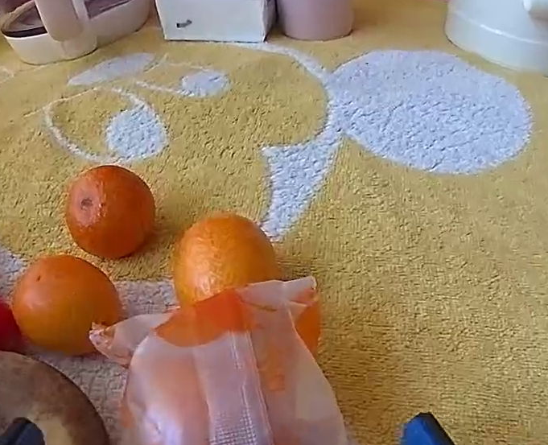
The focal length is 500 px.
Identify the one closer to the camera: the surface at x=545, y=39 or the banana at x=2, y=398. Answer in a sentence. The banana at x=2, y=398 is nearer.
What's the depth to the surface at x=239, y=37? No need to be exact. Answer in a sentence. The camera is 388 mm from the surface at x=239, y=37.
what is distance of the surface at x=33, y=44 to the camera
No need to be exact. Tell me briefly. 391 mm.
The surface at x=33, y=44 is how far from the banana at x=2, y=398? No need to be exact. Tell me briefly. Just about 365 mm.
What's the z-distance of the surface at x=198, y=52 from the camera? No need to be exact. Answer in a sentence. That's 376 mm.
